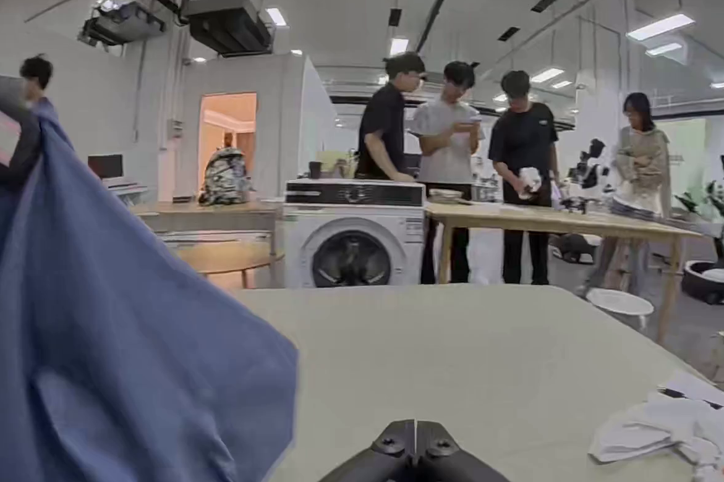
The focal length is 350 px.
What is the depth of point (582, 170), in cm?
398.7
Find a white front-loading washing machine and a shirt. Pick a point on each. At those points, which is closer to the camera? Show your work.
White front-loading washing machine: at (346, 232), depth: about 143.6 cm
Shirt: at (449, 166), depth: about 222.4 cm
Comparison: 143.6 < 222.4
Closer: white front-loading washing machine
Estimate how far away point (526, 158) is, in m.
2.097
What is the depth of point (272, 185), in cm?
586.5
